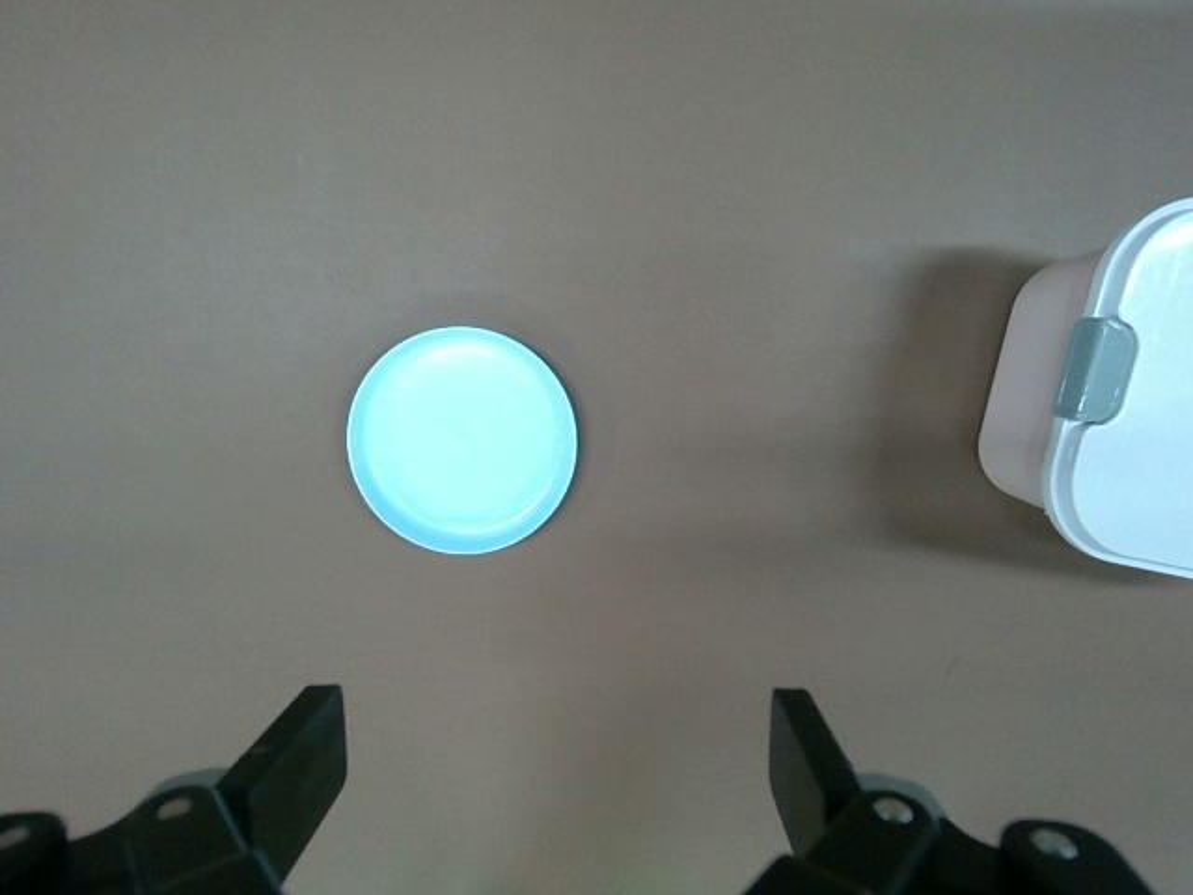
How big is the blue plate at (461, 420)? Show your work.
Actual size ≈ 18.7 cm
Edges: (347, 440), (576, 440)
Size in the image = 576 - 347 = 229 px
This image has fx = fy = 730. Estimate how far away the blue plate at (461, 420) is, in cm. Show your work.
Distance from the camera = focal length × actual size / size in the image = 730 × 18.7 / 229 = 59.6 cm
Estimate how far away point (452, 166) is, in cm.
57.1
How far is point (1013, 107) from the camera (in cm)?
57.7
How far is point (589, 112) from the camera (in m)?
0.568
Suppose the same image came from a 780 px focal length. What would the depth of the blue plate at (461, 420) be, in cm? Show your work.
Distance from the camera = focal length × actual size / size in the image = 780 × 18.7 / 229 = 63.7 cm
